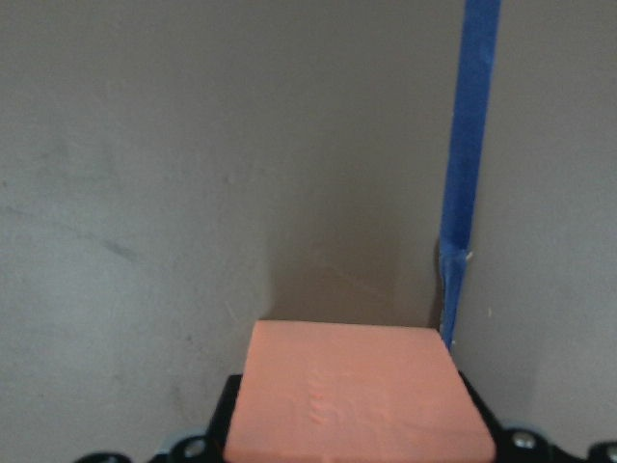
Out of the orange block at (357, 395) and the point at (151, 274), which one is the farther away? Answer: The point at (151, 274).
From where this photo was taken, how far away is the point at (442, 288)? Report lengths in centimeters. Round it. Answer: Roughly 15 cm.
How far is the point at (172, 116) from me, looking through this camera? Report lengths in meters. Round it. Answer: Roughly 0.13 m.
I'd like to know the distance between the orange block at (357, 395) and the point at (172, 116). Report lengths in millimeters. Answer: Roughly 96 mm.
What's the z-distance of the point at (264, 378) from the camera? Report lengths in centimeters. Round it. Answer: Roughly 12 cm.
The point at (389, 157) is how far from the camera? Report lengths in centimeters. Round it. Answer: Roughly 14 cm.
